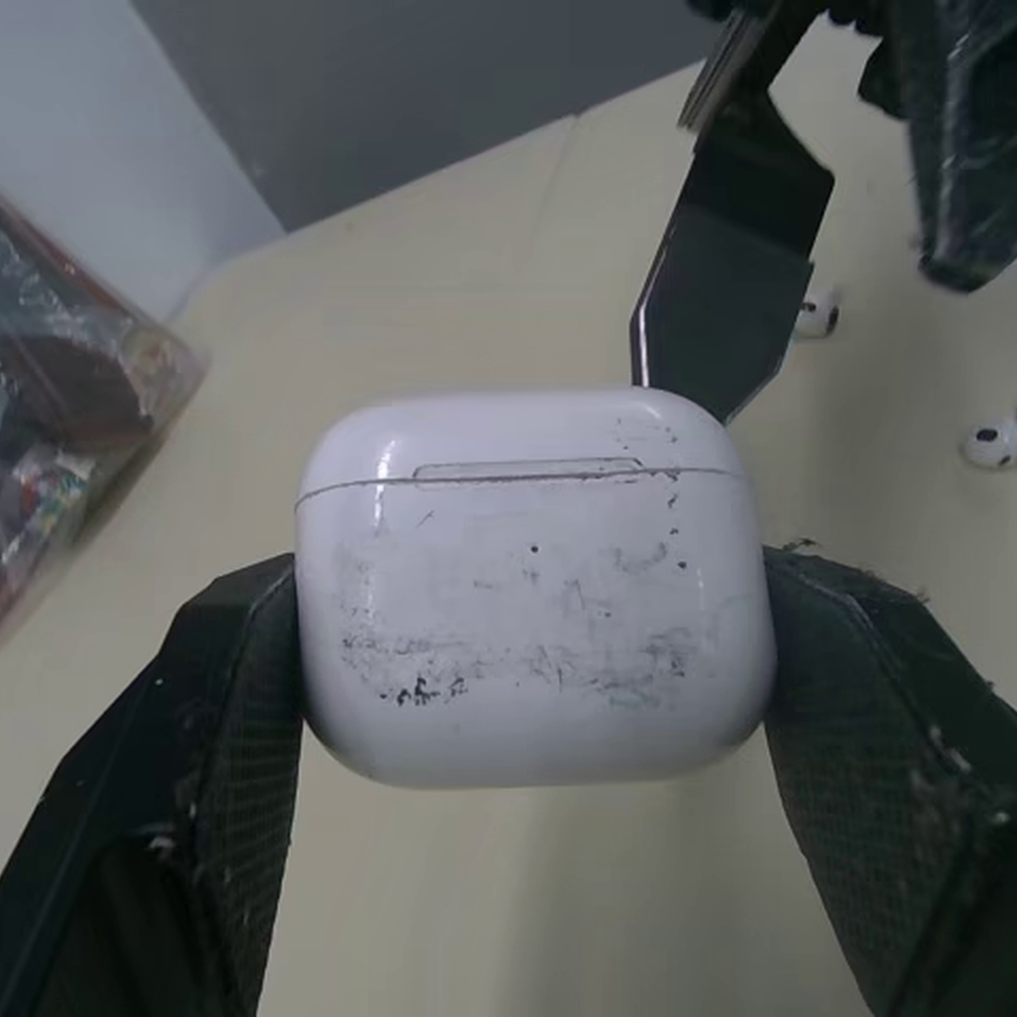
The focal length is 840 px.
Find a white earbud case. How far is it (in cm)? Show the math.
Position in the image: (532, 577)
Edges: (300, 601), (763, 575)
Apparent span = √((763 - 300)² + (601 - 575)²) = 464 px
Actual span ≈ 4.8 cm
Depth = focal length × actual span / apparent span = 840 × 4.8 / 464 = 8.7 cm
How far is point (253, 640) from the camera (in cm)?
7.8
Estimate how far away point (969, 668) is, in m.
0.068
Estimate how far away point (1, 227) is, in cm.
52.1
